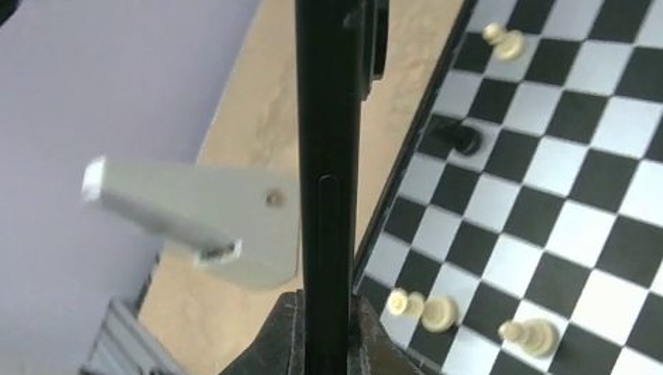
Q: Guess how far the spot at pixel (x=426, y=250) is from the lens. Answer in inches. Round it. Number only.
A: 18
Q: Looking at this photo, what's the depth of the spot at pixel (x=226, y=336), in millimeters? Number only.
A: 649
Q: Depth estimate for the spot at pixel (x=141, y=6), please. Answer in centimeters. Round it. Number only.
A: 77
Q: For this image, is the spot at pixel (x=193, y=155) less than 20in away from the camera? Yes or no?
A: No.
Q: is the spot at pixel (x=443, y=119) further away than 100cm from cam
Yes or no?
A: No.
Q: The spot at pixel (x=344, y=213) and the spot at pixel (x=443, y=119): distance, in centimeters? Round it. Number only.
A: 42
